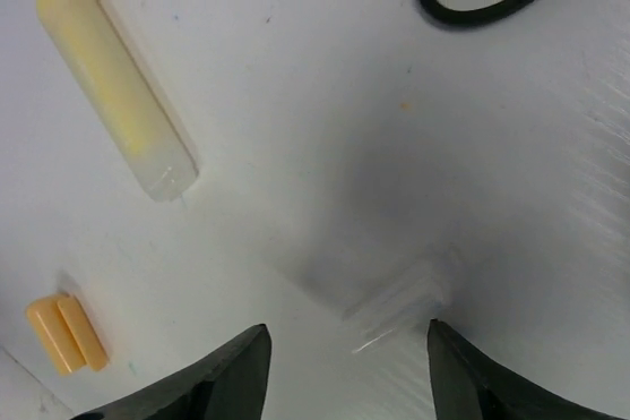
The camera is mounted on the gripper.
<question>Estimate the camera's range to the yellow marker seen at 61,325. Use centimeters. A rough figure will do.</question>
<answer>22</answer>
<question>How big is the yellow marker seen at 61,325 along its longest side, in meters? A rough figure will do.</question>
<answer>0.04</answer>
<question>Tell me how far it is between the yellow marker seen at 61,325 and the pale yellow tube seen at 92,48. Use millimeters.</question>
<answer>134</answer>
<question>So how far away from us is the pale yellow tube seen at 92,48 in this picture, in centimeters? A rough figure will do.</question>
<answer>16</answer>
